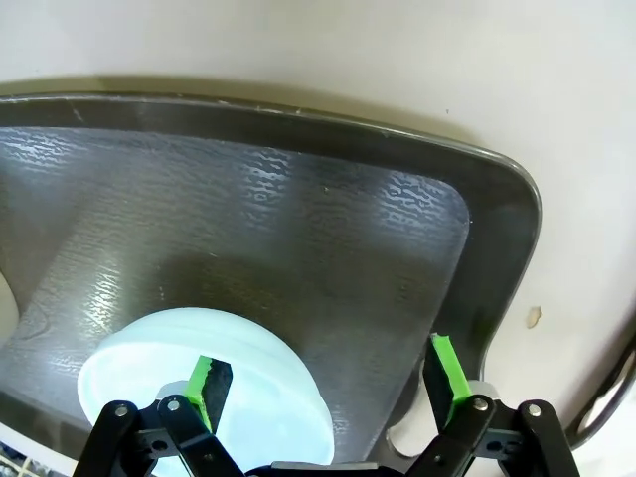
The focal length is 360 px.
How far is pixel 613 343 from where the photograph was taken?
18.3cm

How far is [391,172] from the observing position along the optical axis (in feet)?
0.449

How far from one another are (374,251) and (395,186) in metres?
0.030

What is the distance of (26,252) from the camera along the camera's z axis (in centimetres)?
15.7

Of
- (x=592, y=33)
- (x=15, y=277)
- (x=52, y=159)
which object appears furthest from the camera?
(x=15, y=277)

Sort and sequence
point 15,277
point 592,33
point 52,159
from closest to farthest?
point 592,33 → point 52,159 → point 15,277

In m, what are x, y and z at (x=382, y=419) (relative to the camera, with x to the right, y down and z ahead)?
(0.039, 0.108, 0.204)

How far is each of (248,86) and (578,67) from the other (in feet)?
0.461

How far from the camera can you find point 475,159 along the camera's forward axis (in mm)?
110

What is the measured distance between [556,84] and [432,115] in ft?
0.196

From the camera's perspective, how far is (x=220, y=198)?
14.3cm

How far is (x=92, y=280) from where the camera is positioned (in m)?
0.163

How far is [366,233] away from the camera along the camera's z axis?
0.148m

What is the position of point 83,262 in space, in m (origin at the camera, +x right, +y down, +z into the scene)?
(-0.121, 0.009, 0.158)

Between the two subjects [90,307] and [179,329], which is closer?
[179,329]

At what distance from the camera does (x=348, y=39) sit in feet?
0.383

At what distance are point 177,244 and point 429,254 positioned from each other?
0.365 feet

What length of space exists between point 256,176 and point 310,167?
21 millimetres

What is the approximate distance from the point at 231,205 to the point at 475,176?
97mm

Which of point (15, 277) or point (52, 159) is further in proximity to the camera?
point (15, 277)

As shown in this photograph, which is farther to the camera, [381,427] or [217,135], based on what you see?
[381,427]

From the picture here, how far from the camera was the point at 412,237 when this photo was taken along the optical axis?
14.9 centimetres

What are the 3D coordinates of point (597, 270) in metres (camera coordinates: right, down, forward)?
(0.155, 0.014, 0.158)
